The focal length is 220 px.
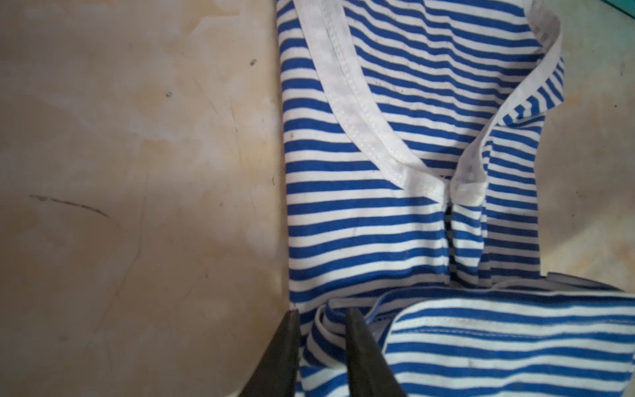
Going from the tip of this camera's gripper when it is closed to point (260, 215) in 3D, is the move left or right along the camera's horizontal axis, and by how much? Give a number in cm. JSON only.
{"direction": "left", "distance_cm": 2.8}

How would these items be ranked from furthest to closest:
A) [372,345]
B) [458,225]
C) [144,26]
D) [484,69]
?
[484,69] > [458,225] > [144,26] > [372,345]

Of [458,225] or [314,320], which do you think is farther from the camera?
[458,225]

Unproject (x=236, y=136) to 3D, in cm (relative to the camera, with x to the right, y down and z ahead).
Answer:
(-3.9, -2.6, 10.4)

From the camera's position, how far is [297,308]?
0.343ft

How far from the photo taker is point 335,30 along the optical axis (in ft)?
0.375

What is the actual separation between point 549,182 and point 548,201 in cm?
1.6

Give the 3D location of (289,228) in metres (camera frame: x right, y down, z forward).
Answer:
(-0.014, 0.014, 0.107)

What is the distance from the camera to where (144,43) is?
9.4 centimetres

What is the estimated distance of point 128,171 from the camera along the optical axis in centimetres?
8.9

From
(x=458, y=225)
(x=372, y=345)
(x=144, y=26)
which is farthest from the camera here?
(x=458, y=225)

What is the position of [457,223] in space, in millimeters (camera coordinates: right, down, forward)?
(78, 14, 125)

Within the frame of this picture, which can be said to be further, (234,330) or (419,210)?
(419,210)

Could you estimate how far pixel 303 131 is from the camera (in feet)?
0.355

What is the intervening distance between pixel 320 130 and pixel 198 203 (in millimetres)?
65

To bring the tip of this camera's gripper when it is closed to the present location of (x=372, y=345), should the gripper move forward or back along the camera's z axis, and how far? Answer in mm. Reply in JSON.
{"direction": "back", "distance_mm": 23}

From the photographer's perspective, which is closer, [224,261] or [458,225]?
[224,261]

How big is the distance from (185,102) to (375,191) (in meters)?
0.098

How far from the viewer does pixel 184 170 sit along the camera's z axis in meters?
0.096

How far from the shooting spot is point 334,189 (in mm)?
111

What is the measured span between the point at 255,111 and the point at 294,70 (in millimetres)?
27

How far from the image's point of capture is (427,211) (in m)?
0.123

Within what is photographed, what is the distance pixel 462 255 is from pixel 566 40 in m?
0.259

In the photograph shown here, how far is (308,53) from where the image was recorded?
4.35 inches

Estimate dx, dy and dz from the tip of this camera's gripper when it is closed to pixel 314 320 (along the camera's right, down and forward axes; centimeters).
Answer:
(-0.2, 0.2, 0.5)

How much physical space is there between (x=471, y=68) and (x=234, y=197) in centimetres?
17.5

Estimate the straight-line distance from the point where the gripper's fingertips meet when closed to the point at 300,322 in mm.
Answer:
12
